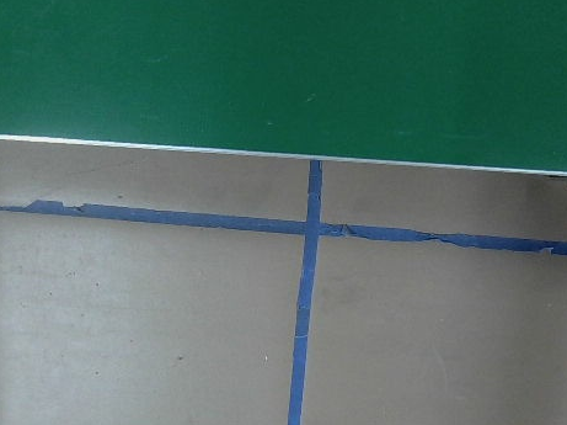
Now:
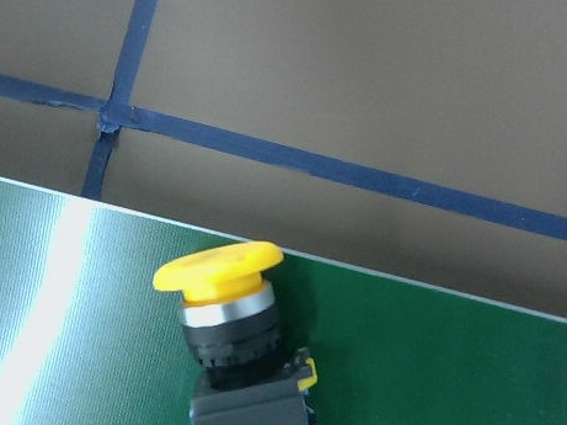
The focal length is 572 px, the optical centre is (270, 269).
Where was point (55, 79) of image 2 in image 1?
out of view
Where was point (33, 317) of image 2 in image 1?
out of view
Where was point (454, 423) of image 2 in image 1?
out of view
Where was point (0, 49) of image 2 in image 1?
out of view
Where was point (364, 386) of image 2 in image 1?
out of view
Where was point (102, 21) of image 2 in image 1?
out of view
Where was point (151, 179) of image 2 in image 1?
out of view
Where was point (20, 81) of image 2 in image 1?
out of view
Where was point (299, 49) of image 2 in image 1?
out of view
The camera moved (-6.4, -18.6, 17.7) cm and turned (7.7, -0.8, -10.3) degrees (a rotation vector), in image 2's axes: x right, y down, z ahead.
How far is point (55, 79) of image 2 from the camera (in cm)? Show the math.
Same point in image 1: out of view, so can't triangulate
Depth by eye ≈ 26.8 cm
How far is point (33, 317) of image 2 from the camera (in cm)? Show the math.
Same point in image 1: out of view, so can't triangulate
Depth by eye ≈ 19.8 cm
